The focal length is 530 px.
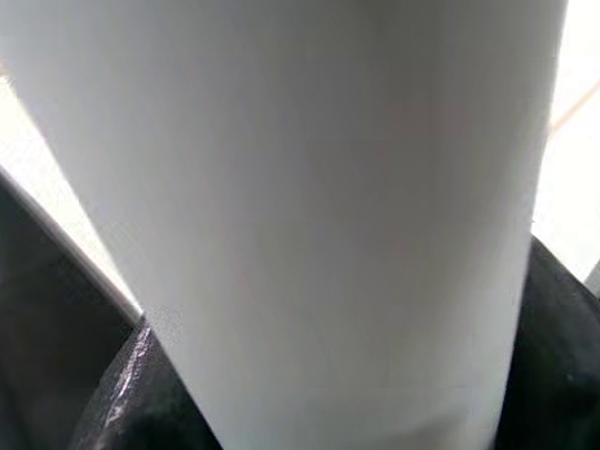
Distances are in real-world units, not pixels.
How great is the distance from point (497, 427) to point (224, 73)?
52 mm

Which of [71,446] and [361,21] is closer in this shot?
[361,21]

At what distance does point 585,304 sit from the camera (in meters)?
0.063

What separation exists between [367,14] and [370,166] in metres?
0.013

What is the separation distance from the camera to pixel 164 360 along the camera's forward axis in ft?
0.209

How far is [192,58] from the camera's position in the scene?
0.041 meters

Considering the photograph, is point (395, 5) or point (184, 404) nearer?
point (395, 5)

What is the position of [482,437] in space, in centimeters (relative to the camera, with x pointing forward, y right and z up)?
(6.2, 2.1, -2.5)

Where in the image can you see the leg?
(320, 175)

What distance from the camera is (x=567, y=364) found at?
2.30 inches

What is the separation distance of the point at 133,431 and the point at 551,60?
0.058 m

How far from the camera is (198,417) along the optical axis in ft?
0.203

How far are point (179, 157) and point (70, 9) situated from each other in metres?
0.014

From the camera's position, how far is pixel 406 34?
0.041 metres

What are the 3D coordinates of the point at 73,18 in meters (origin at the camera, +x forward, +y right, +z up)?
(0.040, -0.018, 0.016)

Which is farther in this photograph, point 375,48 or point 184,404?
point 184,404

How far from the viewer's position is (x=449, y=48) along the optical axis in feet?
0.137

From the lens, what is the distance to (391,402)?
0.054 m
